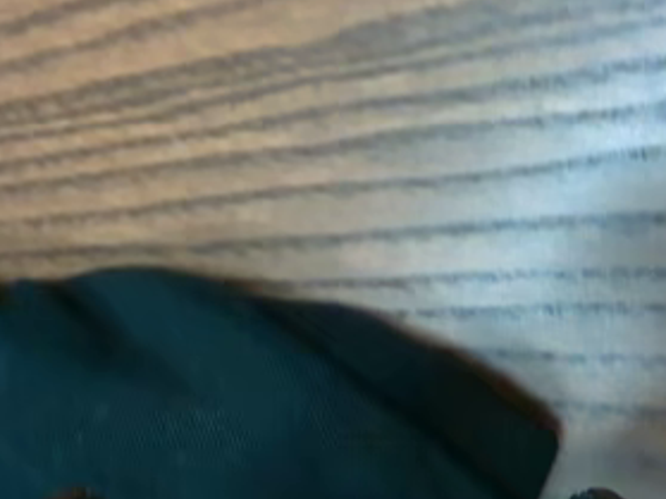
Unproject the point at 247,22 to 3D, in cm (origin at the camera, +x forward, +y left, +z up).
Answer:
(17.1, 1.9, 5.0)

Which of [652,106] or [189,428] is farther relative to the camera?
[189,428]

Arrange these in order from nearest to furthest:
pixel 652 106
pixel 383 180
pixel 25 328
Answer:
pixel 652 106, pixel 383 180, pixel 25 328

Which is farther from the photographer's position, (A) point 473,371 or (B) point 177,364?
(B) point 177,364

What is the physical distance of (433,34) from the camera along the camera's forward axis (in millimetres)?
154

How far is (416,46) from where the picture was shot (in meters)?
0.156

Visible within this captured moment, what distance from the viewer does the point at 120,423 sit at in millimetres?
177

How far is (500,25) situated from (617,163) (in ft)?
0.114

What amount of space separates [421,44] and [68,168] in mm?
93

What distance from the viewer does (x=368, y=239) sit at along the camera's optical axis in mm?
159

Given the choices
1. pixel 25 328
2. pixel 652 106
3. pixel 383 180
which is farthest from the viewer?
pixel 25 328

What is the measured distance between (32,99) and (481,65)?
0.115 m

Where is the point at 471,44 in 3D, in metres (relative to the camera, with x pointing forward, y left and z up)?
(0.151, -0.027, 0.040)

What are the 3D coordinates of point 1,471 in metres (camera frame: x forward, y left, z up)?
(0.191, 0.082, -0.055)

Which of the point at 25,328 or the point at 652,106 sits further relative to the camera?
the point at 25,328

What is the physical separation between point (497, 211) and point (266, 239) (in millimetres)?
50

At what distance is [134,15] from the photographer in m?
0.184

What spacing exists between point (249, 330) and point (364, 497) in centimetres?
4.2

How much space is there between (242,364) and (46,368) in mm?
52

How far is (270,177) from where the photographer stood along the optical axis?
0.168 m

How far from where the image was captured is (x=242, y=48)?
0.172 meters

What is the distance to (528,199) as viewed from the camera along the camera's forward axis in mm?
146

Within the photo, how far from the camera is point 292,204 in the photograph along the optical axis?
0.166m
